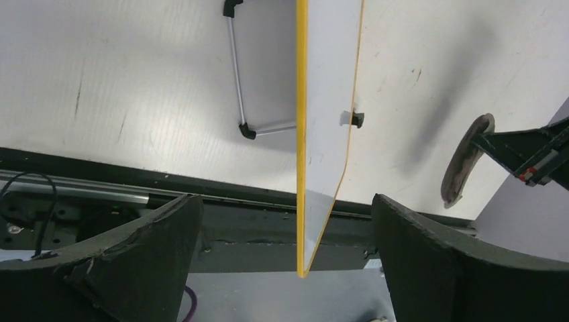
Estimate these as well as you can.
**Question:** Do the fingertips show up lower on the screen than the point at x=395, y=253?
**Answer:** No.

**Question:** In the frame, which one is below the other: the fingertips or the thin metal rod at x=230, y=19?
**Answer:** In the frame, the fingertips are below the thin metal rod at x=230, y=19.

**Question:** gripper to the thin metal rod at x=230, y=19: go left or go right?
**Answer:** Left for the thin metal rod at x=230, y=19.

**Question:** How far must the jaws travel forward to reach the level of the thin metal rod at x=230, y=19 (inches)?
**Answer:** Roughly 8.4in ahead of the tips.

